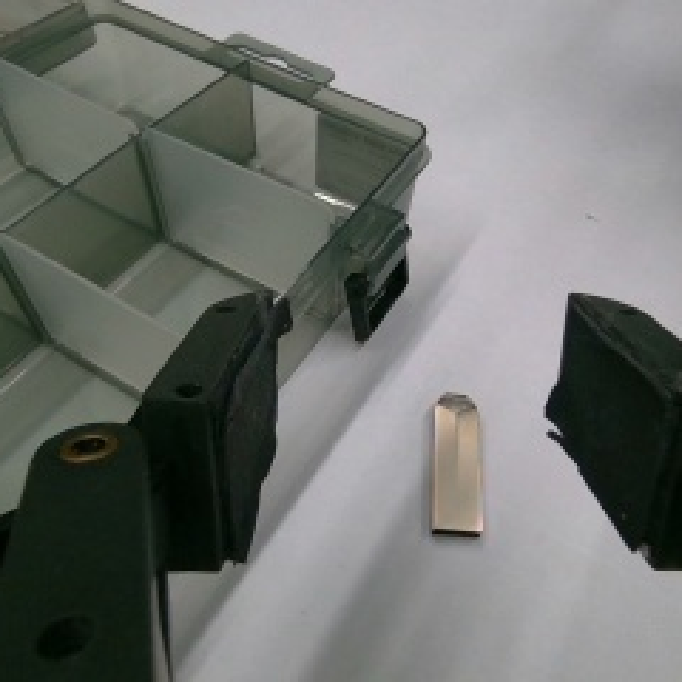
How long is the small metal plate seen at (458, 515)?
approx. 3.7 centimetres

